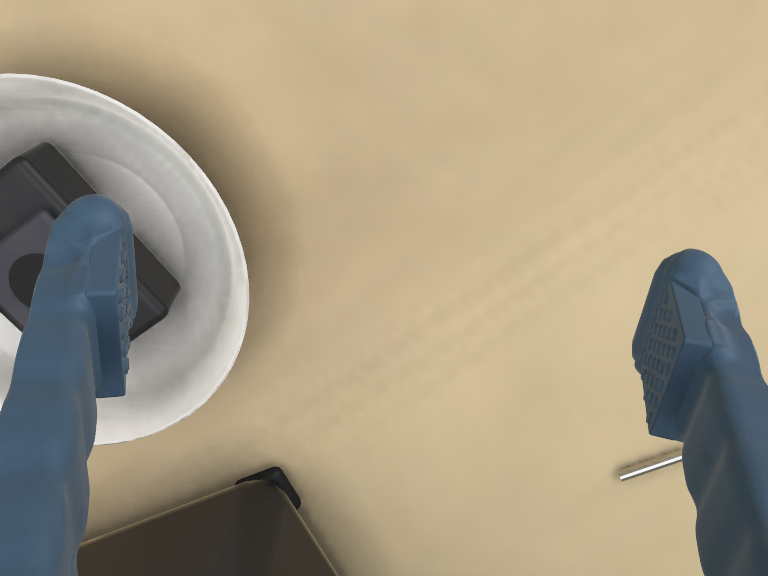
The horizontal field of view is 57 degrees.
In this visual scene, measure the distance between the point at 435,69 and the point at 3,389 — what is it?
0.340 metres

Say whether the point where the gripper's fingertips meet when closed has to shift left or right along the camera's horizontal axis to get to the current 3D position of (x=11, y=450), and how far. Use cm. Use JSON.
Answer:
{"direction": "left", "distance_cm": 5.4}

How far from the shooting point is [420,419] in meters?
0.504

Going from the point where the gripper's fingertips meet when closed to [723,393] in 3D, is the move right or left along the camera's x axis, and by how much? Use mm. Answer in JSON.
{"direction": "right", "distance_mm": 59}

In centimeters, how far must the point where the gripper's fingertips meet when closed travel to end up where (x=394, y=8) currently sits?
26.9

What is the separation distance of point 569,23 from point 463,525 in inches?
14.24

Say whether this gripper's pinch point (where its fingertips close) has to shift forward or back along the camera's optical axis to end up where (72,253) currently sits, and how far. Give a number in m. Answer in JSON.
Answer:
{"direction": "back", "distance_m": 0.029}

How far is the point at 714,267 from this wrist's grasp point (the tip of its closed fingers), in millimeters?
75

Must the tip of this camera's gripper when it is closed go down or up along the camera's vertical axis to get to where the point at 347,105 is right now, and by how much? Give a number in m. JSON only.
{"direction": "up", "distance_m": 0.106}

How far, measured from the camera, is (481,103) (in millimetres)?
416

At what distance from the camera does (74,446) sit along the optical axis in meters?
0.103

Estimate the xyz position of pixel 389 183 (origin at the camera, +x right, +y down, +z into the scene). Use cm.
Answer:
(0.3, -6.4, 43.6)

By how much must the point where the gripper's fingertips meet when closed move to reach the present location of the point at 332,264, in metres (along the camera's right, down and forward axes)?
(-0.036, -0.013, 0.282)

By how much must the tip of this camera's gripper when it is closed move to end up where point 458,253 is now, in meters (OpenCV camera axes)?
(0.045, -0.020, 0.276)

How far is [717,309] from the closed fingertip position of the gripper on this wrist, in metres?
0.074

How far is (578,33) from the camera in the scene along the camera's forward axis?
399 mm

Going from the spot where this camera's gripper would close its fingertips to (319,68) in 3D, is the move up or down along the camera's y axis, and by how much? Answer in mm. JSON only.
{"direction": "up", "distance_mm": 125}

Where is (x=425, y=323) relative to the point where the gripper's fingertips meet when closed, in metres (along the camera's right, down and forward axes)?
(0.025, 0.026, 0.297)

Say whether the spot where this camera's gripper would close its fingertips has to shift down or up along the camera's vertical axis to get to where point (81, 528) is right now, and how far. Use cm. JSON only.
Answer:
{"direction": "down", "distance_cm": 3.9}

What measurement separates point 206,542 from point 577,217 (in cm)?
31.7
